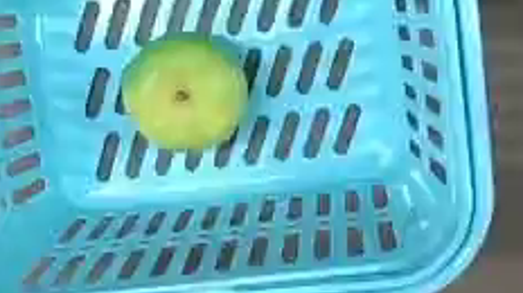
(1) Which one is the better candidate to be covered up by placing the other over it, the green apple at (188, 93) or the light blue basket at (41, 224)?
Solution: the green apple
(2) From one position equally far from both, which of the green apple at (188, 93) or the light blue basket at (41, 224) would only fit entirely in the frame at a wider zoom?
Solution: the light blue basket
